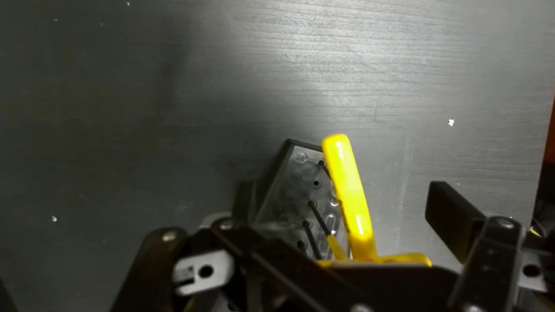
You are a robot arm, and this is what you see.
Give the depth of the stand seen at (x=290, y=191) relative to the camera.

24.4 centimeters

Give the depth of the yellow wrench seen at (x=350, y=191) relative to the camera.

15.5 centimeters

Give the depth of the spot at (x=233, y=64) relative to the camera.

23.9 centimeters

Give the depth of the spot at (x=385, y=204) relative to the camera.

28.0 centimeters

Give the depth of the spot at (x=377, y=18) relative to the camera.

24.4 centimeters

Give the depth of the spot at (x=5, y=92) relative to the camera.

22.4 centimeters

